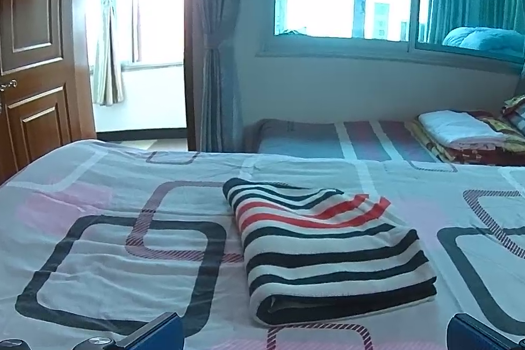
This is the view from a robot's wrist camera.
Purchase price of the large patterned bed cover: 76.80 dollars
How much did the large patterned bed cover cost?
76.80 dollars

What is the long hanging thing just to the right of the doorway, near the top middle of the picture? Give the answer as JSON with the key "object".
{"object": "curtain"}

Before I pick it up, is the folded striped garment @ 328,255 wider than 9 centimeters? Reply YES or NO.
YES

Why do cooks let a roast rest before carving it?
Resting helps the meat hold on to its juices when it is cut.

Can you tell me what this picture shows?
A bedroom is seen from just above a bed, with folded fabric lying on its patterned cover and a door, curtains and windows behind.

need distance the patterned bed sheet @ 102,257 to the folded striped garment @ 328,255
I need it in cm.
31.0

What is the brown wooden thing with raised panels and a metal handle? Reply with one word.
Door

